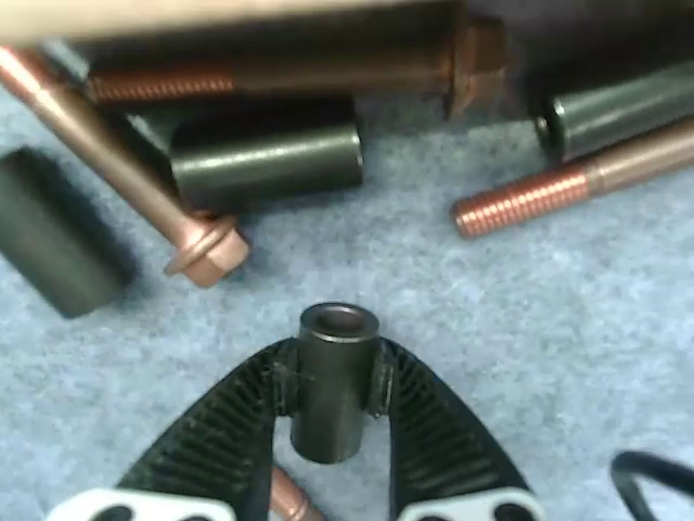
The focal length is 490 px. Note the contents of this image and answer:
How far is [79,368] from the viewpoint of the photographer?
12.8 cm

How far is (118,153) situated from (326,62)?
0.04 meters

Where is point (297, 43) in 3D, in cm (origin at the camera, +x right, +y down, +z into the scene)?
(-1.1, -3.8, 8.7)

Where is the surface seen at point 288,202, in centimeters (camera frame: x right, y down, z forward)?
(-1.6, -1.3, 10.9)

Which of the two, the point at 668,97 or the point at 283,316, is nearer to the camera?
the point at 668,97

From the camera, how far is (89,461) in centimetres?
14.4

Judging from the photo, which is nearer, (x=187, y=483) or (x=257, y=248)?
(x=187, y=483)

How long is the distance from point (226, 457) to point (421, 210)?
6.4 centimetres

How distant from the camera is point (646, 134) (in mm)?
97

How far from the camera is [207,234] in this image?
0.10 metres

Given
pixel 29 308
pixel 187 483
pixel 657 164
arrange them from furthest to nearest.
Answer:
1. pixel 29 308
2. pixel 657 164
3. pixel 187 483

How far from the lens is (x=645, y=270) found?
0.395ft

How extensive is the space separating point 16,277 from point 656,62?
140 millimetres

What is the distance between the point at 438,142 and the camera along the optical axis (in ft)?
0.34

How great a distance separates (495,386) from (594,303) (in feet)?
0.12

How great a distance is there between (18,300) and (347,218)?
81mm

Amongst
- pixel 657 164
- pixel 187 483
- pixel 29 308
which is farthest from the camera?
pixel 29 308

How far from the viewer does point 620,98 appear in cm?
8.6

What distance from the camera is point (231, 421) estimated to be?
9.2cm

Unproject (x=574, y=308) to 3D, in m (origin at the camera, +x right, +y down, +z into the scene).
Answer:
(0.055, 0.012, 0.125)

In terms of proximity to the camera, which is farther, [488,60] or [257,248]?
[257,248]

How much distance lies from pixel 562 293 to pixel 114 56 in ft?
0.36

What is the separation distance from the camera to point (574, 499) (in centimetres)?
16.2
